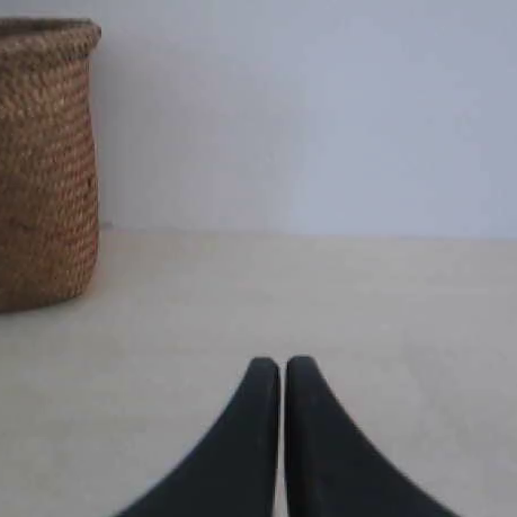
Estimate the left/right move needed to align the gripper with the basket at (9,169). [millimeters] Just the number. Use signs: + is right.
-222

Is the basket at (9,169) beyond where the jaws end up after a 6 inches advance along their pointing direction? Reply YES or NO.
YES

